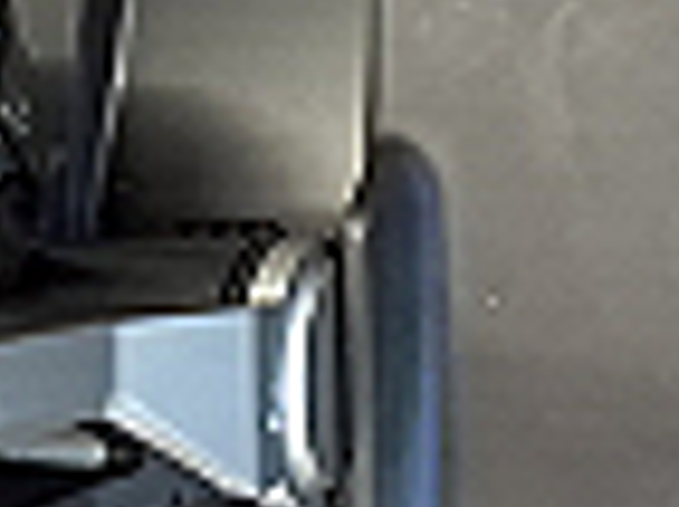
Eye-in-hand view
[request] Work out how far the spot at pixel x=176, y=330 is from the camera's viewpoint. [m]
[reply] About 0.305 m from the camera.
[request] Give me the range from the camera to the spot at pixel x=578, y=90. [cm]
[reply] Estimated at 38.8 cm.
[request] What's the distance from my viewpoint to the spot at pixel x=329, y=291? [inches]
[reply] 14.6 in from the camera.
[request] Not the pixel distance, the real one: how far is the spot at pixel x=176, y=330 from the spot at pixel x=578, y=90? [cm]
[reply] Somewhere around 21.1 cm.
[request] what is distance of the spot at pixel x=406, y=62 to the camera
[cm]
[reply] 41.5 cm or so.
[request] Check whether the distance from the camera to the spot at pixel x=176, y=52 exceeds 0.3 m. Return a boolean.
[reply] True
